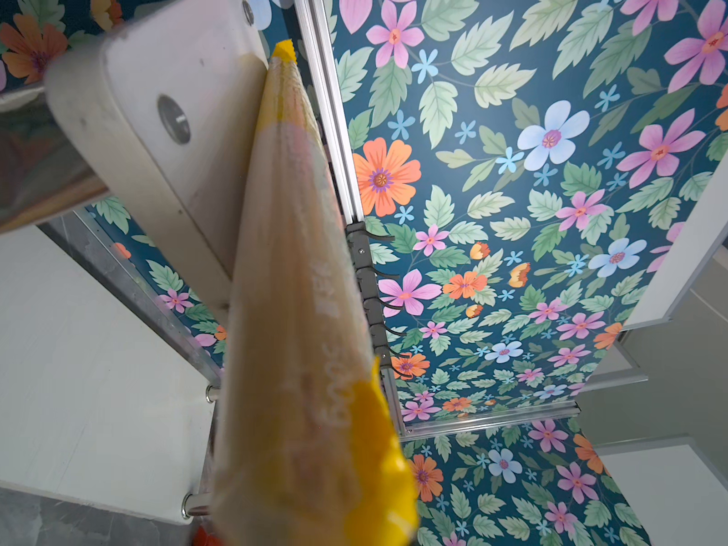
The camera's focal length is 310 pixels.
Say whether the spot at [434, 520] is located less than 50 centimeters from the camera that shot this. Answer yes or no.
no

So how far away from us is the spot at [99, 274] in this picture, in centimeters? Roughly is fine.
Roughly 41 centimeters.

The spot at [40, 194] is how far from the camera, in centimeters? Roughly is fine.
Its depth is about 8 centimeters.

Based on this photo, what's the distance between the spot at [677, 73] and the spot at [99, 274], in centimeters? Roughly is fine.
They're about 82 centimeters apart.

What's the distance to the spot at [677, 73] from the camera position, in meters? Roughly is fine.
0.44 meters.

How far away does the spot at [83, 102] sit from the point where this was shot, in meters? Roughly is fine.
Its depth is about 0.06 meters.

